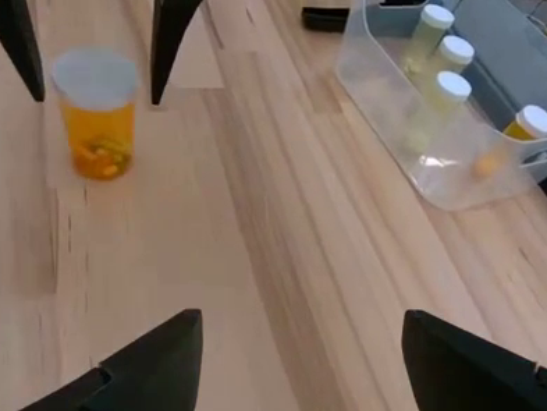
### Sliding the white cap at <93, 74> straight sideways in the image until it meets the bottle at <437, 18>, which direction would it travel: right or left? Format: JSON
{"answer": "right"}

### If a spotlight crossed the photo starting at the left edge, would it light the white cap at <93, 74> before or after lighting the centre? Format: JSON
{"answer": "before"}

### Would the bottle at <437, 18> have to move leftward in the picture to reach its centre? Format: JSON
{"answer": "yes"}

